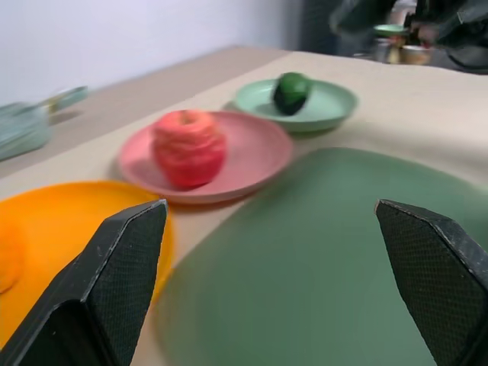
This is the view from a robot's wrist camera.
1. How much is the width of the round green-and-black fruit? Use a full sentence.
Measured across, the round green-and-black fruit comes to 5 cm.
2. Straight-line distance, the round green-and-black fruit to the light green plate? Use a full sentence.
As the crow flies, the round green-and-black fruit to the light green plate is 9 cm.
